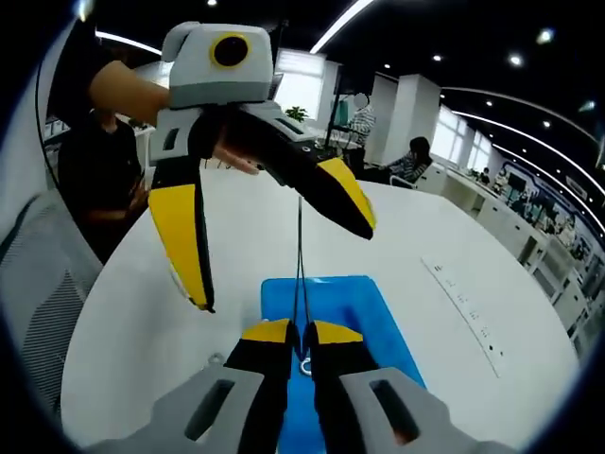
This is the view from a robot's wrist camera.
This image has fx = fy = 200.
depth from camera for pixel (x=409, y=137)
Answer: 129.2in
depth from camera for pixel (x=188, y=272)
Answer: 2.5in
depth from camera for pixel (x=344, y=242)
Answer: 14.0in
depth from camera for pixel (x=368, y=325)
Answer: 7.6in
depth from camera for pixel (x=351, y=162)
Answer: 89.6in
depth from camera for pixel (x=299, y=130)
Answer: 4.7in
